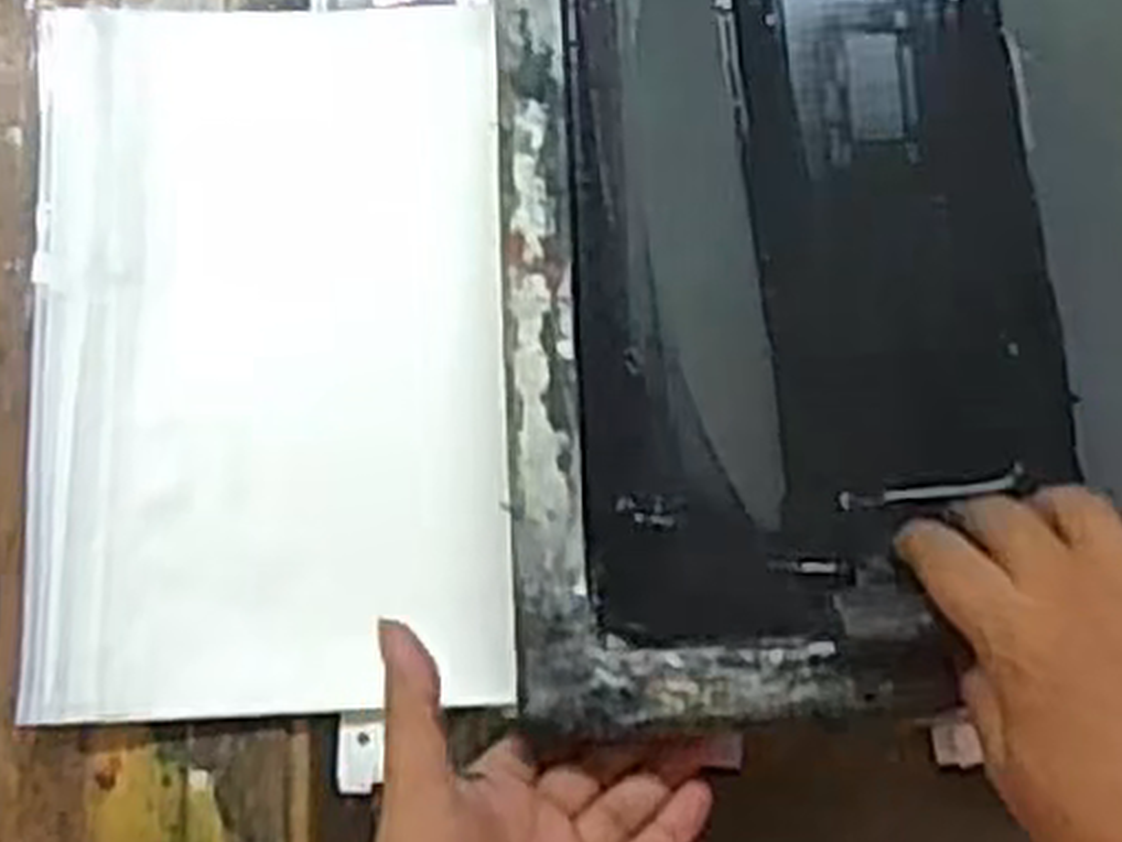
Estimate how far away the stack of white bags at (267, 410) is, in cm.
62.7
